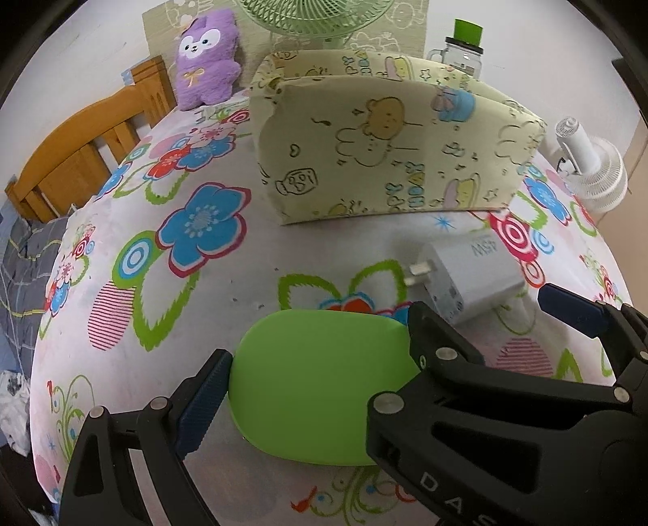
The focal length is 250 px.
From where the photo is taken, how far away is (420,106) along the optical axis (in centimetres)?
9.1

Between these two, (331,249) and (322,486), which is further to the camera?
(331,249)

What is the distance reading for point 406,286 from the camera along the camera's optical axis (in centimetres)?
14.2

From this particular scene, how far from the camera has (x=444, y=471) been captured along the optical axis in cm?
3.6

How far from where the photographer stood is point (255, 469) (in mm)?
93

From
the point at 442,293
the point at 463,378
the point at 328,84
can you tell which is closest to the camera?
the point at 463,378

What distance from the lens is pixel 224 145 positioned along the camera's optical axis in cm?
23.5

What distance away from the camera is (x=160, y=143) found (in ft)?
0.868

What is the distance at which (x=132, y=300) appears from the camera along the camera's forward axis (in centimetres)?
13.9

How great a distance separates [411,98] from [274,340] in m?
0.130

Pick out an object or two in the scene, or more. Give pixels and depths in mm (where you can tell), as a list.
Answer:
- purple plush (206, 56)
- green fan (316, 15)
- floral tablecloth (161, 283): 145 mm
- charger (474, 275): 116 mm
- green-lidded jar (462, 53)
- fabric box (397, 161): 124 mm

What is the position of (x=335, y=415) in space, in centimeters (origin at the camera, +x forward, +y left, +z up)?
(9.3, -0.4, -5.5)

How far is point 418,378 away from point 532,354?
0.121 meters

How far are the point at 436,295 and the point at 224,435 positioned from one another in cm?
13.6

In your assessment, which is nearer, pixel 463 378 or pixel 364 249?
pixel 463 378

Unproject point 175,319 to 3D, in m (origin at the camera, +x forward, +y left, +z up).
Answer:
(0.133, 0.094, -0.022)

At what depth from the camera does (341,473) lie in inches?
3.65

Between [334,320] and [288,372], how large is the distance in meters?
0.032
